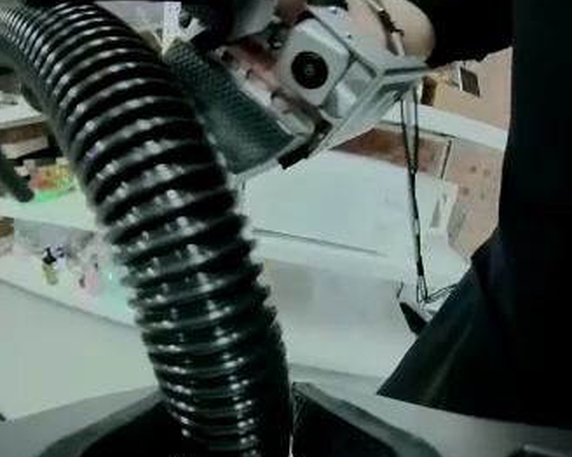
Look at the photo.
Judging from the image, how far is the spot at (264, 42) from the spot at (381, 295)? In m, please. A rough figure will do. Looks like 1.40 metres.
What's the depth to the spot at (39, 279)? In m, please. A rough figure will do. The depth is 1.01 metres.
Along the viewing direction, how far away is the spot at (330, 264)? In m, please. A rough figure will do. 0.81 metres.
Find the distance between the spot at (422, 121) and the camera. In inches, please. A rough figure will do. Around 25 inches.
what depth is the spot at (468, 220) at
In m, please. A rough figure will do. 1.36 metres, roughly.
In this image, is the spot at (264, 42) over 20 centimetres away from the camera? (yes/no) no
